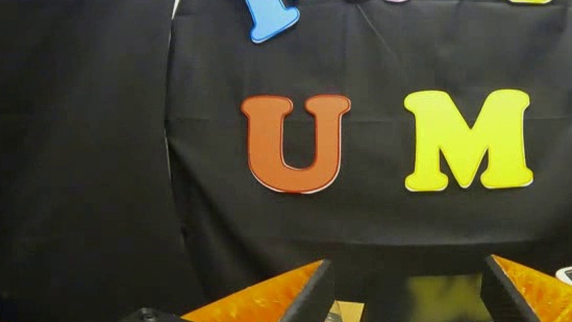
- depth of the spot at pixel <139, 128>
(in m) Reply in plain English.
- That's 0.909 m.
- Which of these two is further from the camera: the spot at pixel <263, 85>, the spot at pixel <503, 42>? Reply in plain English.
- The more distant is the spot at pixel <263, 85>.
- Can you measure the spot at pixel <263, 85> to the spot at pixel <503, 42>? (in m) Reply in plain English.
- 0.690 m
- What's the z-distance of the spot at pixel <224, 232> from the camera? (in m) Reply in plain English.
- Maybe 1.001 m.
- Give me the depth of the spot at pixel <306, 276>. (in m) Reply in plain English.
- Roughly 0.140 m.
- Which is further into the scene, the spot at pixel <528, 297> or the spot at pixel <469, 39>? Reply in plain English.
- The spot at pixel <469, 39>, by depth.
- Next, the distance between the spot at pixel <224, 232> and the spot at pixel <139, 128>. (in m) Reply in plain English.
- ~0.421 m
